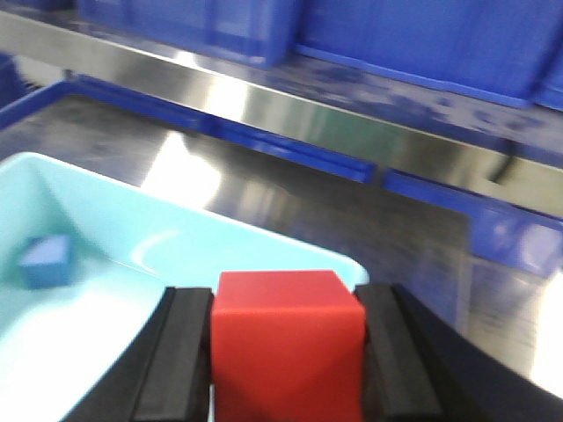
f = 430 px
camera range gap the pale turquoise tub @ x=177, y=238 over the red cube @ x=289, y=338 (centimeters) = 28.5
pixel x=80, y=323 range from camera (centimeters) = 38.3
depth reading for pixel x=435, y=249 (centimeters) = 51.3
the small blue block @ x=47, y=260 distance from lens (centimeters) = 39.2
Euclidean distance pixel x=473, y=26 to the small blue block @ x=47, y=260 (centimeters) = 57.5
